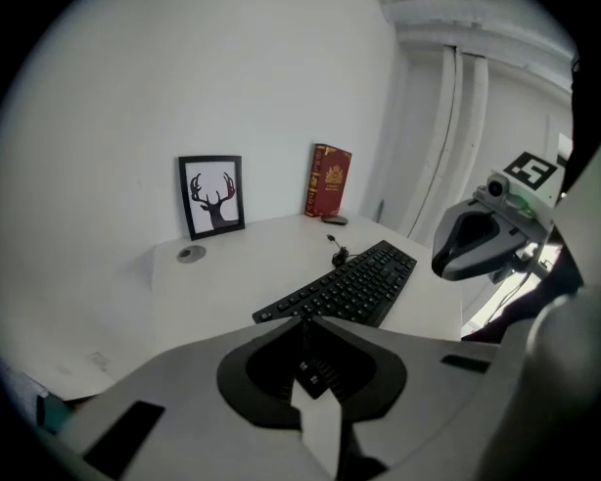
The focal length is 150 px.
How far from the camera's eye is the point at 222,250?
1.075ft

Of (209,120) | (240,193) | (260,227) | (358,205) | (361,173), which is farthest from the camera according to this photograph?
(358,205)

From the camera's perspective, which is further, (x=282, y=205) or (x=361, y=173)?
(x=361, y=173)

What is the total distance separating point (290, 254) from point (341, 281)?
0.460ft

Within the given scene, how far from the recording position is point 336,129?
492mm

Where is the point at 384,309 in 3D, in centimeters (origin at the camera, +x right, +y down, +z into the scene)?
(14.1, 11.6, 21.6)

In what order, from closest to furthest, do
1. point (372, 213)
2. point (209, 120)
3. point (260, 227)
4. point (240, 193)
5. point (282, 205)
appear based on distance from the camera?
point (209, 120)
point (240, 193)
point (260, 227)
point (282, 205)
point (372, 213)

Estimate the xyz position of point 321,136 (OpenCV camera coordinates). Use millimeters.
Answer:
(75, -379, 470)

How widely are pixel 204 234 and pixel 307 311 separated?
33.1 cm

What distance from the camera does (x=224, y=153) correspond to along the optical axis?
318 mm

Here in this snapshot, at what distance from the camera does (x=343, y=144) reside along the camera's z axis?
21.69 inches

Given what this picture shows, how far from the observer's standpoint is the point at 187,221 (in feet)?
1.031

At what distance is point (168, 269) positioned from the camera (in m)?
0.243

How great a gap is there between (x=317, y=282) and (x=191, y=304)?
0.703 ft

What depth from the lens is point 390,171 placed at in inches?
37.27

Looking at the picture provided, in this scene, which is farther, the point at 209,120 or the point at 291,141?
the point at 291,141

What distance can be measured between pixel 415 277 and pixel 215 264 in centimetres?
48.2

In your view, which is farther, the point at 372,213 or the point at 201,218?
the point at 372,213

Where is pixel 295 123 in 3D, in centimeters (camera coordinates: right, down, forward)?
(-1.8, -36.3, 39.0)

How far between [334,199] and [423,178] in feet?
1.937

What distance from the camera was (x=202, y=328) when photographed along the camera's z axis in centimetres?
16.8

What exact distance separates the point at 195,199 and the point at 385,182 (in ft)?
3.806

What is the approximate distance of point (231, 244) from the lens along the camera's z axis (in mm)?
353
